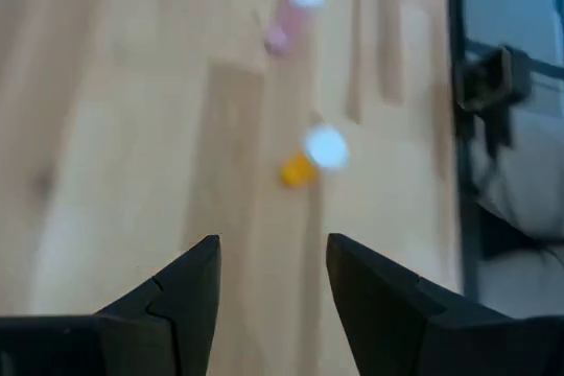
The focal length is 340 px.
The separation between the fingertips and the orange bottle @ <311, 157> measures 11.9 centimeters.
